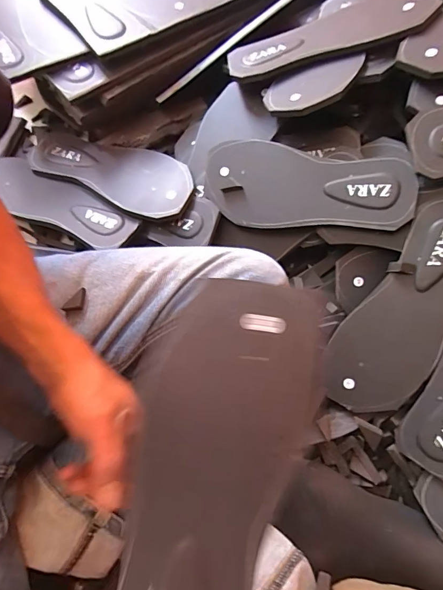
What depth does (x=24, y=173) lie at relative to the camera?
22.01 inches

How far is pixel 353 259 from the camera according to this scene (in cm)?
45.7

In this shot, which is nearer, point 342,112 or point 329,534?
point 329,534

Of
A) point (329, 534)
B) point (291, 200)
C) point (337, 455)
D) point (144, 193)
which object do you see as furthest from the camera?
point (144, 193)

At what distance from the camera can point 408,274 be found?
16.33 inches

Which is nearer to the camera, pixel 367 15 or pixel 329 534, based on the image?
pixel 329 534

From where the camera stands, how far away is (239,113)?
0.541 metres

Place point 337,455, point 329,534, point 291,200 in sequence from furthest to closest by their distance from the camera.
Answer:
point 291,200, point 337,455, point 329,534

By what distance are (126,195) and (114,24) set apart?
0.788 ft

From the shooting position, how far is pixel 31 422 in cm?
34.9

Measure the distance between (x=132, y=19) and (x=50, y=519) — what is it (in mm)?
615

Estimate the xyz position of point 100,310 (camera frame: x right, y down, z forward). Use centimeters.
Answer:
(-11.8, 1.6, 38.3)

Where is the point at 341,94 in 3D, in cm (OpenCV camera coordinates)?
(13.4, -22.3, 43.9)

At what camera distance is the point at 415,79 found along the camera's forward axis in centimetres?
43.6

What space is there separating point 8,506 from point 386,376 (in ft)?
1.279

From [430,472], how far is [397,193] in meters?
0.290

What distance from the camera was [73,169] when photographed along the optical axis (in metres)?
0.549

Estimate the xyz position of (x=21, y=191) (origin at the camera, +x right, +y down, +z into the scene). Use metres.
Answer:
(-0.276, -0.144, 0.551)

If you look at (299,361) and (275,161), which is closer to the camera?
(299,361)

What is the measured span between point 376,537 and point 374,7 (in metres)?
0.606

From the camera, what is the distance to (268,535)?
0.381 meters

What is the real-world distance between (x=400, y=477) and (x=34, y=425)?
38.1 cm

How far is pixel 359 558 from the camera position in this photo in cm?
36.3
